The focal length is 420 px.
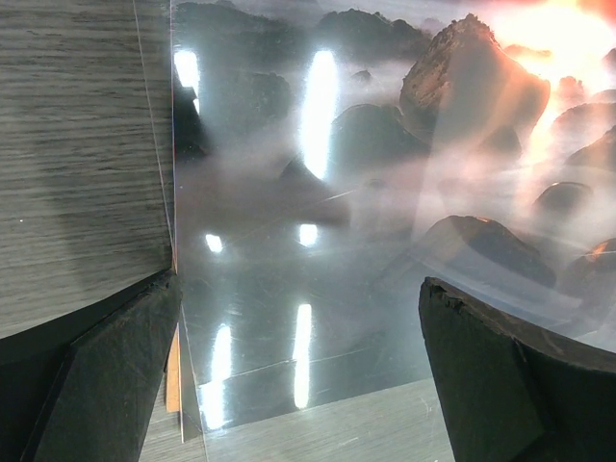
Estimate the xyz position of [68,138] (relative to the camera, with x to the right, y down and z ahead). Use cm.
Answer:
(-7.0, -2.7, 12.0)

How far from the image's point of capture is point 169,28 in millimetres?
118

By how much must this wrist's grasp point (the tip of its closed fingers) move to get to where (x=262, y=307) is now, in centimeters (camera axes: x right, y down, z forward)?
(-1.5, 1.4, 2.5)

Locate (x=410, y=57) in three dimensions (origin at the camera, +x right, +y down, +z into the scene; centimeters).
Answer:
(3.7, -6.3, 15.0)

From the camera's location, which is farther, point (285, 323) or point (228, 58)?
point (285, 323)

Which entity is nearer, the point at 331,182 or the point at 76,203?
the point at 76,203

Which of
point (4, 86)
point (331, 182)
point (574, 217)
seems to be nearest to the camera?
point (4, 86)

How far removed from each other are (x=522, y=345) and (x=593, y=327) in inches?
11.01

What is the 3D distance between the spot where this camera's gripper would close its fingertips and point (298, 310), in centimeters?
3.8

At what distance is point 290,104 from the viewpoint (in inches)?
5.54

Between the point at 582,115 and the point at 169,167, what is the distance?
0.190 meters

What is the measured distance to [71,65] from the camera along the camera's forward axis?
0.113 m

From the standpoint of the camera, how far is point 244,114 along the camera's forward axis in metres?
0.137

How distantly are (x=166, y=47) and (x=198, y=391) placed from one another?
0.139 metres

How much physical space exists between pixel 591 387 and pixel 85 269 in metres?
0.141

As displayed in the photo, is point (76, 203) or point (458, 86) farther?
point (458, 86)

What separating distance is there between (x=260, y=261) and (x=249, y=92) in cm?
6.4

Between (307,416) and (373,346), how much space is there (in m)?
0.052

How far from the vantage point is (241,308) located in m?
0.171

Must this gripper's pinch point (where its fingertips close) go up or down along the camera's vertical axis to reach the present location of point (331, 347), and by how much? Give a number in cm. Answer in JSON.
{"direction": "down", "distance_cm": 3.8}

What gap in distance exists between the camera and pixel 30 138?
0.381 feet

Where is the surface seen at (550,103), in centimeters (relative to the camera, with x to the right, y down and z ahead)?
(10.9, -5.7, 18.6)

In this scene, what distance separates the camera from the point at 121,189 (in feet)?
0.435

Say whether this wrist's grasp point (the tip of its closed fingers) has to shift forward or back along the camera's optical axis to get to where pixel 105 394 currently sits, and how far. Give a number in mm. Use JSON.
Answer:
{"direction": "back", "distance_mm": 52}

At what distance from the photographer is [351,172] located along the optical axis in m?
0.162

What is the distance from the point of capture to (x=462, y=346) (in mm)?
106

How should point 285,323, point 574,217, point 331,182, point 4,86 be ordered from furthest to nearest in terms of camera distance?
point 574,217
point 285,323
point 331,182
point 4,86
